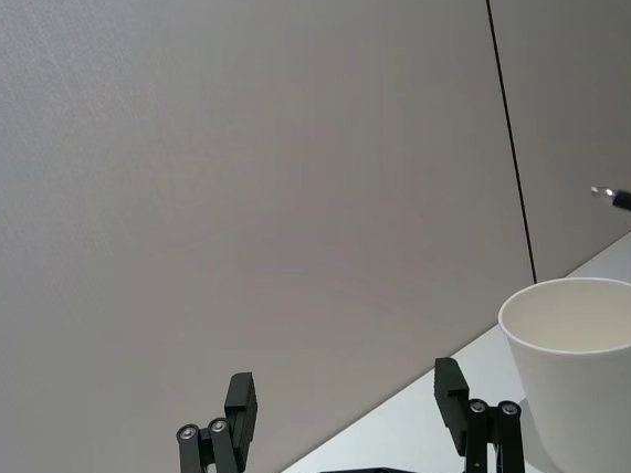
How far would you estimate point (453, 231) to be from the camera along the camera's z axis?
1.358ft

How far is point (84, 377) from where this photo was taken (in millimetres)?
283

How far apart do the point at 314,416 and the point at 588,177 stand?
41.0cm

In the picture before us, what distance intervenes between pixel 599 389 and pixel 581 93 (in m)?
0.38

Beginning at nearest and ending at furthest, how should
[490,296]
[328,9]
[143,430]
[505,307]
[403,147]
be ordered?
[505,307], [143,430], [328,9], [403,147], [490,296]

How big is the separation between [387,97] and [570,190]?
0.27 metres

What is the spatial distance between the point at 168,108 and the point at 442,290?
0.942 ft

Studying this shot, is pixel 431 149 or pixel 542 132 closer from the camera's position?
pixel 431 149

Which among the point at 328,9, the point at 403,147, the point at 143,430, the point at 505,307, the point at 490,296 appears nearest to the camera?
the point at 505,307

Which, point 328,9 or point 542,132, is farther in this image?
point 542,132

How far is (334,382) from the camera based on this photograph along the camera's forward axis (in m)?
0.37

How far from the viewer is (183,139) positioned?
298mm

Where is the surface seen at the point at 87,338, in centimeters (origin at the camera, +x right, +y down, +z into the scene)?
(-14.6, 6.6, 28.2)

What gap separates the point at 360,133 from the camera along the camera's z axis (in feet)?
1.18

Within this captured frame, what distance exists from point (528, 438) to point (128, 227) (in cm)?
31.1

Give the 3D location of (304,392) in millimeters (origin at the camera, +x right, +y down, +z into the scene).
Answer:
(-9, 129, 359)

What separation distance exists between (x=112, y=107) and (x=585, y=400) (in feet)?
1.07

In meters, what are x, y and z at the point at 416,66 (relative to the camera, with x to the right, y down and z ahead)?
(0.088, -0.148, 0.376)

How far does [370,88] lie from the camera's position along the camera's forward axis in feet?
1.18

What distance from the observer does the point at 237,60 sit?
308 millimetres

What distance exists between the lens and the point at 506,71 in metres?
0.42

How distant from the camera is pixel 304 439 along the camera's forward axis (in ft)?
1.19

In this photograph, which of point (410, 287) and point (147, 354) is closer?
point (147, 354)
